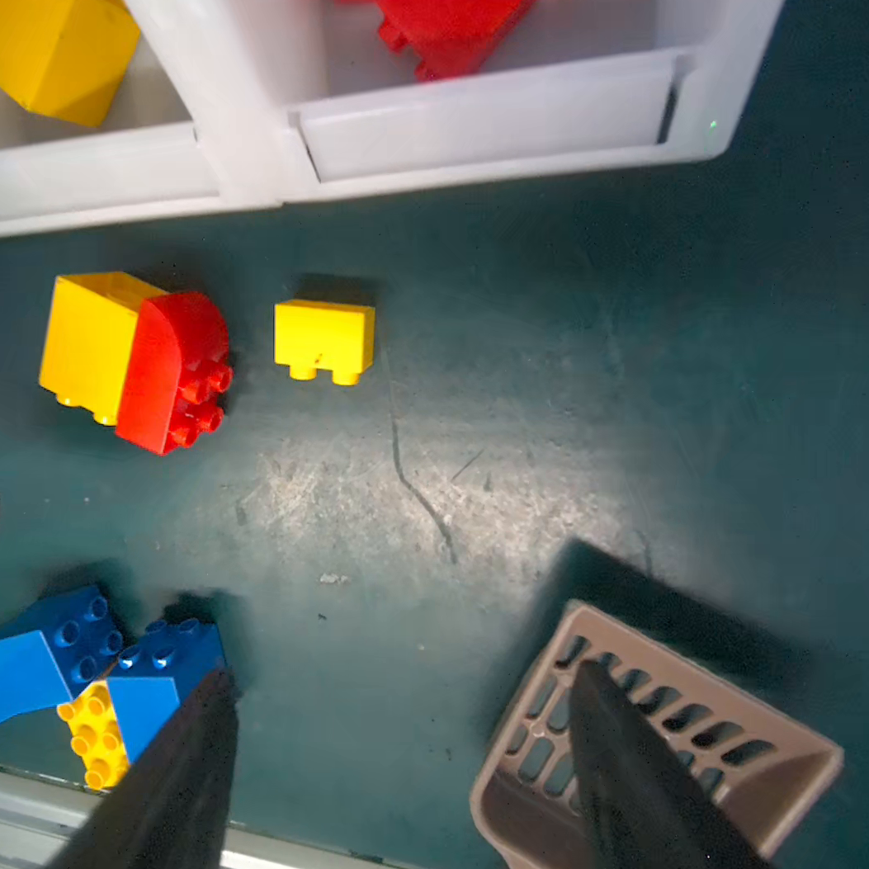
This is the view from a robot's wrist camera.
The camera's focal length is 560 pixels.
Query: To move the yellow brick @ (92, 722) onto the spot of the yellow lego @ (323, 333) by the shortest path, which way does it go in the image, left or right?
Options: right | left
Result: right
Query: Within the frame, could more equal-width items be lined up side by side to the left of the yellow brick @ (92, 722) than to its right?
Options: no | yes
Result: no
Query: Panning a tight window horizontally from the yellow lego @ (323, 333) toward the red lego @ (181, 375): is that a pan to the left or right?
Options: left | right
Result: left
